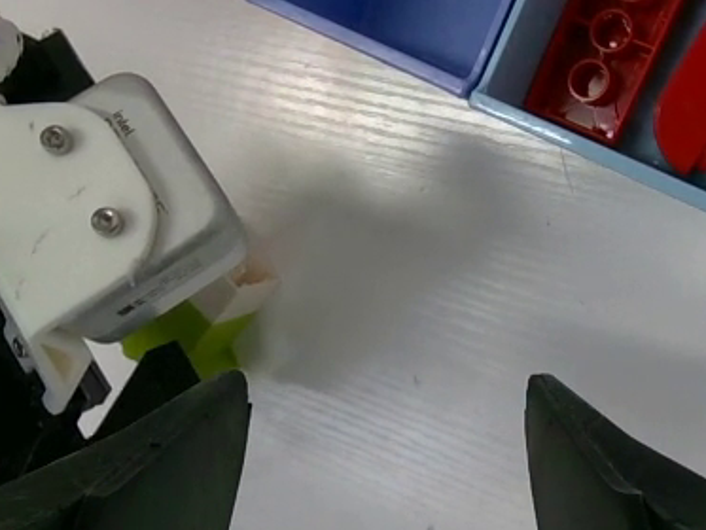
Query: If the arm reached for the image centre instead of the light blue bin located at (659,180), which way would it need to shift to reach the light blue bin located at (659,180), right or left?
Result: right
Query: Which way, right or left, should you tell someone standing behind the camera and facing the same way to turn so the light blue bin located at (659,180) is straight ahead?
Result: right
